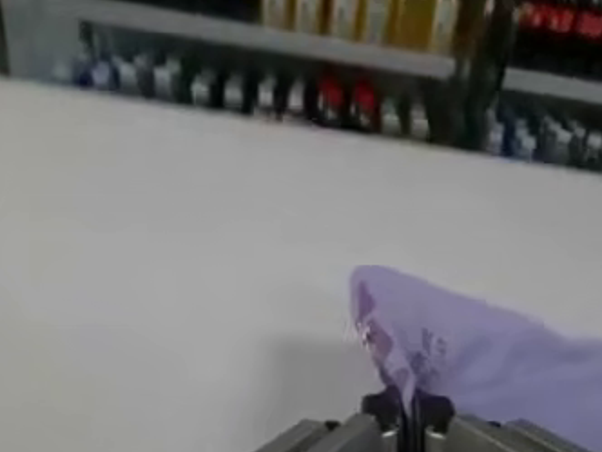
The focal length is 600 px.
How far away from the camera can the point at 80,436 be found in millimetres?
241

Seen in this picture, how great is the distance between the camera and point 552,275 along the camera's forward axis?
0.389 m

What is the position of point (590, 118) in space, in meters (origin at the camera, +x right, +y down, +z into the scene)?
(0.791, -0.293, 1.569)

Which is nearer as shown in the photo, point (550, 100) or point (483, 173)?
point (483, 173)

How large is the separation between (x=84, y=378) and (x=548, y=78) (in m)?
1.271

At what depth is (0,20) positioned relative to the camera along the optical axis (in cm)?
124.3

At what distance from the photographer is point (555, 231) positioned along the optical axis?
0.447 m

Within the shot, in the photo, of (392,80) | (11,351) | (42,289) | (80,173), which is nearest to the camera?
(11,351)

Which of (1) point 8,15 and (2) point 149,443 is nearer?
(2) point 149,443

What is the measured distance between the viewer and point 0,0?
123.0 centimetres

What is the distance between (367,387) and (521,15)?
1086mm

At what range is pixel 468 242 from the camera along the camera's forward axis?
0.417 m

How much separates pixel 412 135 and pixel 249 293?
111.6cm

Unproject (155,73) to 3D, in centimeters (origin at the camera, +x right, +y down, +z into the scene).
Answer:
(-31.2, -32.9, 136.6)

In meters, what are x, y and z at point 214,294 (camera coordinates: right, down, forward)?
(-0.046, 0.038, 0.332)

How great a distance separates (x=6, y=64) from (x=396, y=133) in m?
0.818

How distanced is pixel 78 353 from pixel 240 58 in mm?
1367

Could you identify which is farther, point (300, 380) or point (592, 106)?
point (592, 106)

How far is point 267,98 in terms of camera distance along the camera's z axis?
4.496ft

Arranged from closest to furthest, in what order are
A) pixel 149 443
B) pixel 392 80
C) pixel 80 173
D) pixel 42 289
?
pixel 149 443 < pixel 42 289 < pixel 80 173 < pixel 392 80

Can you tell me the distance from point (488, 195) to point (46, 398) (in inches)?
14.51

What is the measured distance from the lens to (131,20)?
1.297 meters

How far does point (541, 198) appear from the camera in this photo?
50.1cm
